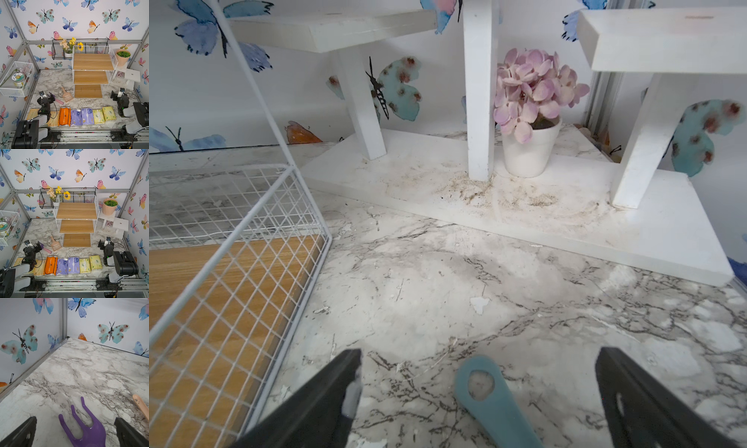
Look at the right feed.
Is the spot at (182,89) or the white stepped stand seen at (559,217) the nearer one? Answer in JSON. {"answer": "white stepped stand seen at (559,217)"}
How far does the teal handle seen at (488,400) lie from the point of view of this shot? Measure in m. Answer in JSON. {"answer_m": 0.151}
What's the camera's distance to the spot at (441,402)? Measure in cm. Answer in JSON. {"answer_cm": 15.7}
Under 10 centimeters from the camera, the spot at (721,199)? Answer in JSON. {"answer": false}
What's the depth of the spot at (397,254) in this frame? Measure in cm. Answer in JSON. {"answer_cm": 24.7}
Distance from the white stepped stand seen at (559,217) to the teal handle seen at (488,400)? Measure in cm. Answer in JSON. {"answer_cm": 16.6}
